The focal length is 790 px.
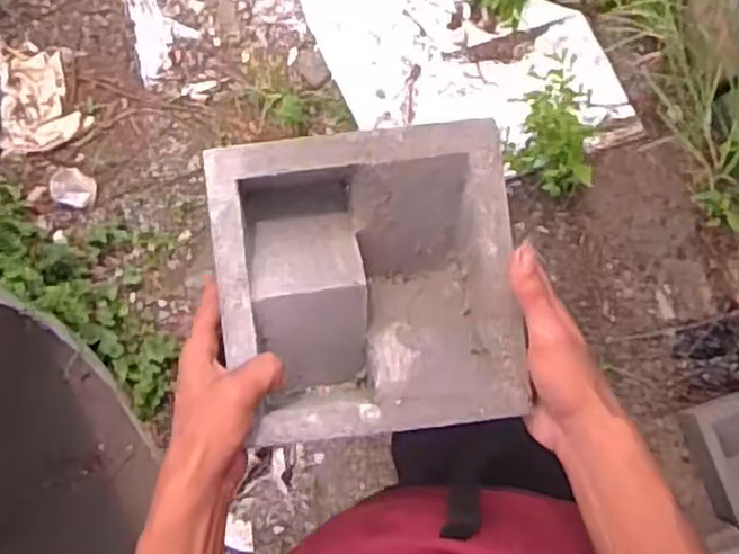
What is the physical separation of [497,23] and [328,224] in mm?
1178

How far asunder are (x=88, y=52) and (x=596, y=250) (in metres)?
1.102

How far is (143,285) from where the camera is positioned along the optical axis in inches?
61.18

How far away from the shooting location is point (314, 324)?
54.7 centimetres

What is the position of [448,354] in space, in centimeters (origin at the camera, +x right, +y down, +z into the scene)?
(5.4, 5.3, 54.7)

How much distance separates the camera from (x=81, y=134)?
160.7 cm

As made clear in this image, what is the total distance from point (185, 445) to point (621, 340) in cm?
117.0

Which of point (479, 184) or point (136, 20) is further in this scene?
point (136, 20)

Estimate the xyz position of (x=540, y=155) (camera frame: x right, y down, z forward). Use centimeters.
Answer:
(30.5, -21.7, 143.8)

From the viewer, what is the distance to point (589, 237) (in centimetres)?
152.1

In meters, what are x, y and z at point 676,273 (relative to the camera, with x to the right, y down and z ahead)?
(0.572, -0.007, 1.516)

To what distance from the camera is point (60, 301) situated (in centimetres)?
143.5

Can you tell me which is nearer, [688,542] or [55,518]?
[688,542]

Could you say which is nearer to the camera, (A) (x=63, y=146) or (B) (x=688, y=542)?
(B) (x=688, y=542)

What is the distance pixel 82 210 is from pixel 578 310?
99.0cm

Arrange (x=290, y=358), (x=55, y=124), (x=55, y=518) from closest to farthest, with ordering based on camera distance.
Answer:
(x=290, y=358) → (x=55, y=518) → (x=55, y=124)

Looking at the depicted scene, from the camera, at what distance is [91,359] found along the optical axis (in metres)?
1.455

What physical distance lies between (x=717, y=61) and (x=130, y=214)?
3.728 feet

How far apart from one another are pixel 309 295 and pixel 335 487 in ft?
3.353

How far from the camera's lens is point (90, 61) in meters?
1.621

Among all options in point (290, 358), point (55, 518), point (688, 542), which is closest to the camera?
point (688, 542)

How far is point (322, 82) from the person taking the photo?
1592mm

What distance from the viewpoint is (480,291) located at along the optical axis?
54.3 cm
